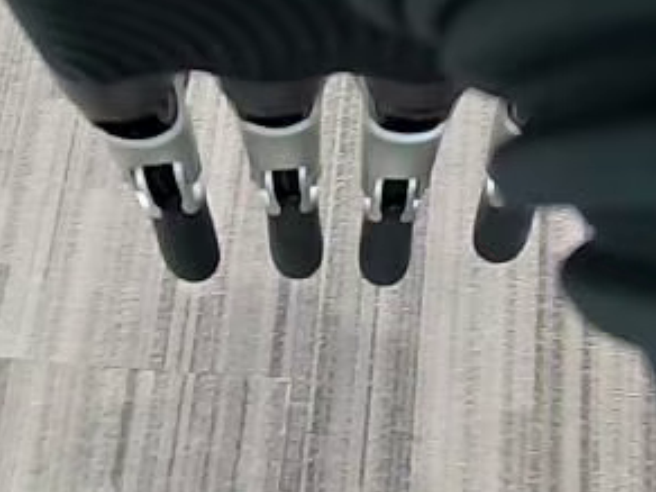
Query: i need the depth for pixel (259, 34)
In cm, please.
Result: 9 centimetres, roughly.
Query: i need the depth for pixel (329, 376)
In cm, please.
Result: 52 centimetres, roughly.
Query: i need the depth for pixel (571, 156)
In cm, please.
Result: 6 centimetres, roughly.
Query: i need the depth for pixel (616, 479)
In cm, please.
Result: 47 centimetres, roughly.
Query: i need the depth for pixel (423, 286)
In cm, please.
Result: 53 centimetres, roughly.
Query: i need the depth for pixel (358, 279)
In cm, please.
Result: 54 centimetres, roughly.
